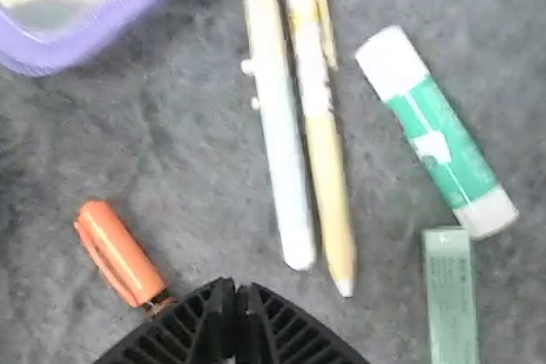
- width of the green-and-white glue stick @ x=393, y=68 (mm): 18
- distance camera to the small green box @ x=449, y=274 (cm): 20
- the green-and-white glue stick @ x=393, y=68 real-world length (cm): 8
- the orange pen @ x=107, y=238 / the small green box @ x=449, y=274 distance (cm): 13
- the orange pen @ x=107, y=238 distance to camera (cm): 19
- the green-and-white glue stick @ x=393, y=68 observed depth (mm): 194
